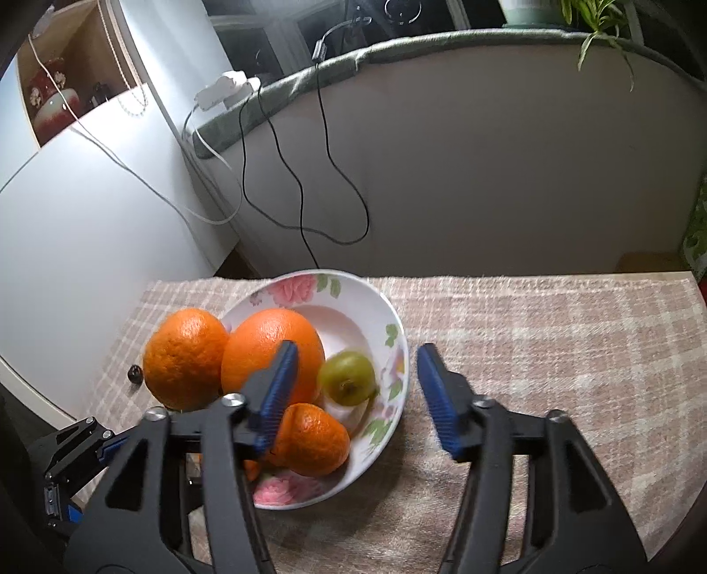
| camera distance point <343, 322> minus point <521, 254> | -28.7cm |
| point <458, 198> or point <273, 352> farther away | point <458, 198> |
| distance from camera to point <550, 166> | 33.5cm |
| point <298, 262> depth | 69.2cm |
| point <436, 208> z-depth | 47.3cm |
